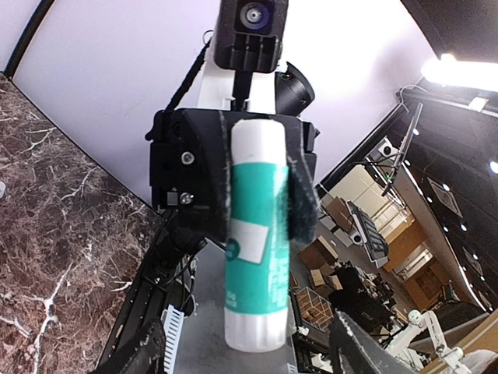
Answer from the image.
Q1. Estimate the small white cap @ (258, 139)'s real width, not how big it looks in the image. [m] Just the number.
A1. 0.020

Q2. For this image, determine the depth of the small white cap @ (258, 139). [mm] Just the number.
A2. 92

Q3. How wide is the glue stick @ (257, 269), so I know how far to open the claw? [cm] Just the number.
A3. 2.0

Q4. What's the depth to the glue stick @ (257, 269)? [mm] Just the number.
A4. 85

